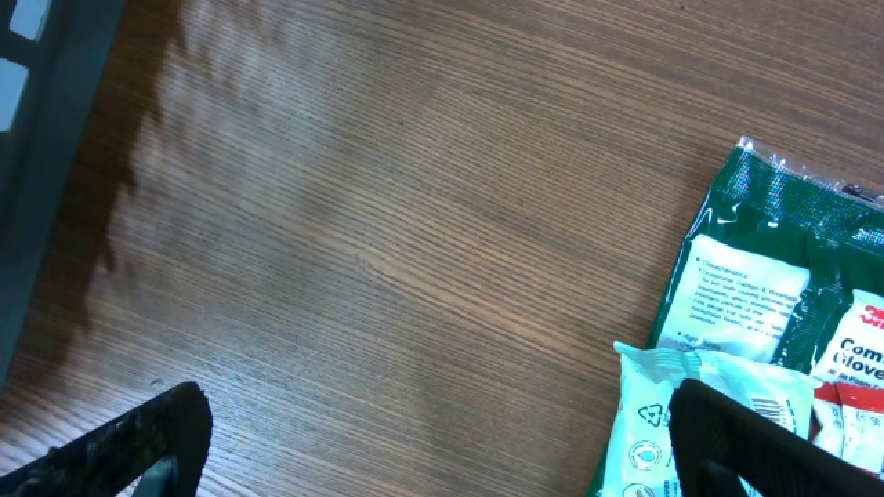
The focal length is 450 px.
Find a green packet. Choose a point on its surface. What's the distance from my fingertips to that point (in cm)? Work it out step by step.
Where the fingertips would meet: at (439, 408), depth ≈ 9.5 cm
Green packet: at (768, 274), depth ≈ 20.0 cm
Forward = object depth − fingertip depth = 20.0 − 9.5 = 10.5 cm
Right of the fingertips ≈ 14.7 cm
Down from the fingertips ≈ -2.3 cm
Distance = √(forward² + right² + down²) = √(10.5² + 14.7² + (-2.3)²) = 18.2 cm
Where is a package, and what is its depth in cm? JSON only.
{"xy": [771, 388], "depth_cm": 18.5}
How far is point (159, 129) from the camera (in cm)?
21.9
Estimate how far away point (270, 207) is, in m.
0.217
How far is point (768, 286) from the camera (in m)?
0.200
